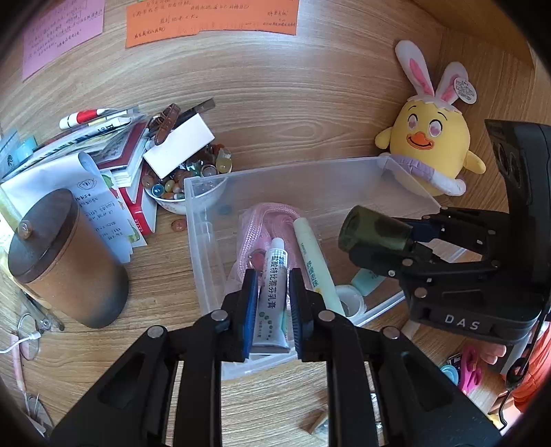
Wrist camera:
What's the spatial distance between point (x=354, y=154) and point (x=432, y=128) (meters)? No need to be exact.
0.17
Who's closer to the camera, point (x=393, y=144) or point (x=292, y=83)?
point (x=292, y=83)
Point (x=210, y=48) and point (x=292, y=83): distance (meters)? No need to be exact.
0.12
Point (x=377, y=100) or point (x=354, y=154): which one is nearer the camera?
point (x=377, y=100)
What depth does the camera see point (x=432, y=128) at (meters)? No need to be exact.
0.23
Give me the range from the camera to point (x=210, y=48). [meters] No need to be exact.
0.18
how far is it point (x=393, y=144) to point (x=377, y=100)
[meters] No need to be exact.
0.08
